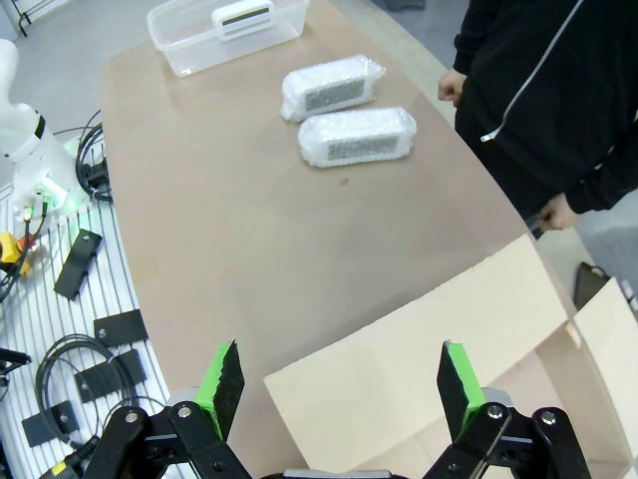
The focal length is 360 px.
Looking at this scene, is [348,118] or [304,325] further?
[348,118]

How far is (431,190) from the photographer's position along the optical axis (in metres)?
0.552

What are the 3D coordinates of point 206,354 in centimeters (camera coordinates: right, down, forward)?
(-14.9, 14.1, 44.7)

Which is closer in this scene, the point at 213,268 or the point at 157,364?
the point at 213,268

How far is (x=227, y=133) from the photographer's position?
23.26 inches

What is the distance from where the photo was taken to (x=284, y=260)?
1.645 feet

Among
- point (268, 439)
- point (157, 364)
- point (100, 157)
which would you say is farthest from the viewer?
point (100, 157)

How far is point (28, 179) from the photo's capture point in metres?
0.593

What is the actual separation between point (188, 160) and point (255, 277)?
0.797 feet

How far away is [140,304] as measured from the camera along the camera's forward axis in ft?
1.548

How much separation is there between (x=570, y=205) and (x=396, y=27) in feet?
6.754

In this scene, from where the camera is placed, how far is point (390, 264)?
0.501m

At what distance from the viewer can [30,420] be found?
495 millimetres

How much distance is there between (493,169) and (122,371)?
0.836 meters

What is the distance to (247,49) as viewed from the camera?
65.9 centimetres

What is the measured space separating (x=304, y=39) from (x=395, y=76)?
0.221 m

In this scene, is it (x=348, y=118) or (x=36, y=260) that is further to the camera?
(x=36, y=260)

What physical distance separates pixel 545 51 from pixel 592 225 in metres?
1.563

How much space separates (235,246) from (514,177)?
56.4 centimetres

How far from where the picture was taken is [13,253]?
1.889 feet

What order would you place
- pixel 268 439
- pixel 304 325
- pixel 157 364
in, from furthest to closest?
pixel 157 364 > pixel 304 325 > pixel 268 439

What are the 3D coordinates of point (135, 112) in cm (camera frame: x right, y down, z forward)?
(-36.6, -26.9, 61.8)

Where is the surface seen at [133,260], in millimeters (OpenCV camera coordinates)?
(-282, 20, 497)
